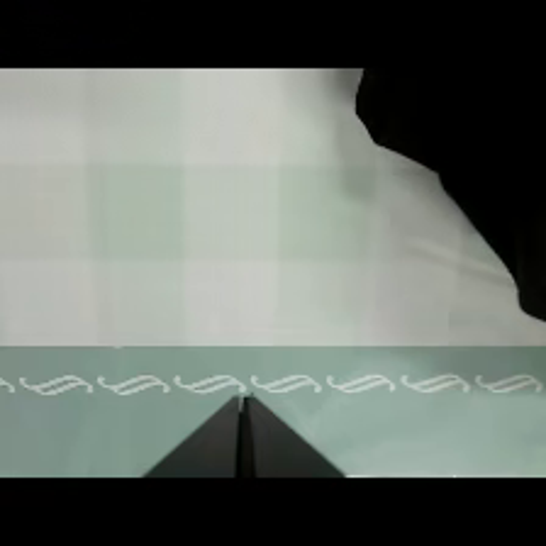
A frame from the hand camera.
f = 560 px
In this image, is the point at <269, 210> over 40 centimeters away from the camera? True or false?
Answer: False
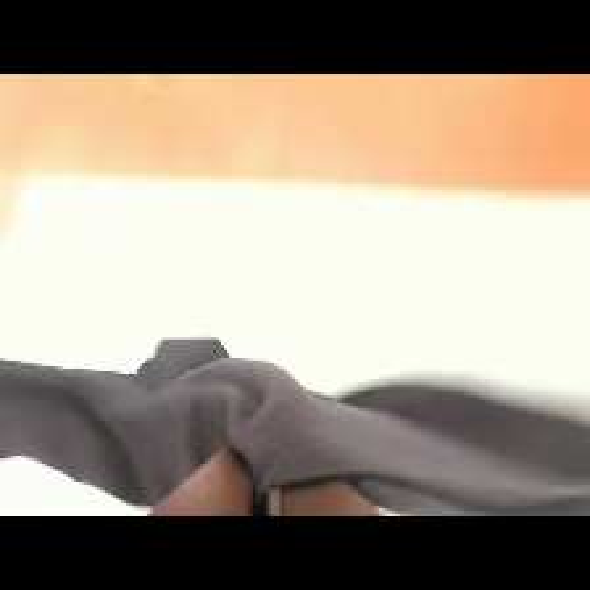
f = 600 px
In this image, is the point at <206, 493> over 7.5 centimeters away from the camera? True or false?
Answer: True
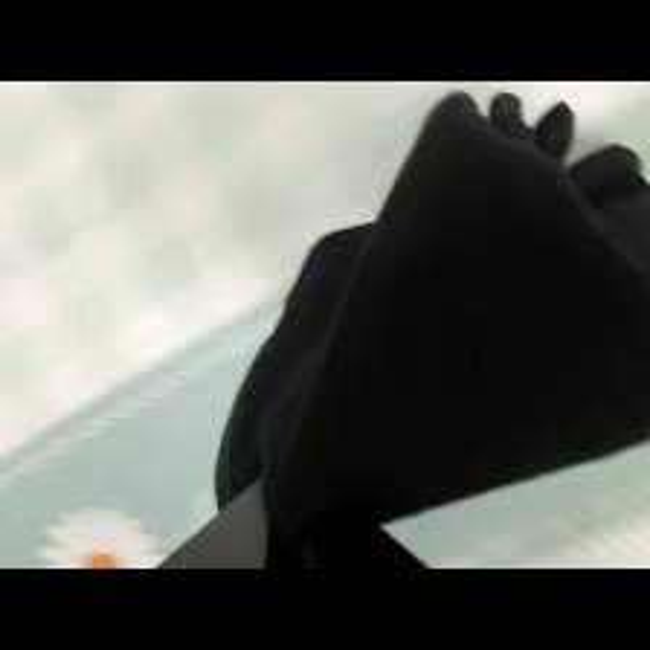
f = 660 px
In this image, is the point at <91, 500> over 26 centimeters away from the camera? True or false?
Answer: True
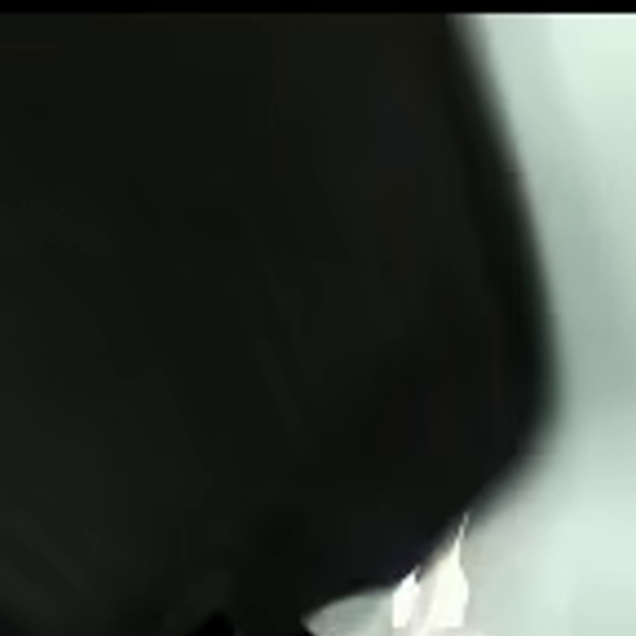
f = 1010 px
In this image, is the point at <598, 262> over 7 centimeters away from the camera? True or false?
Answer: True
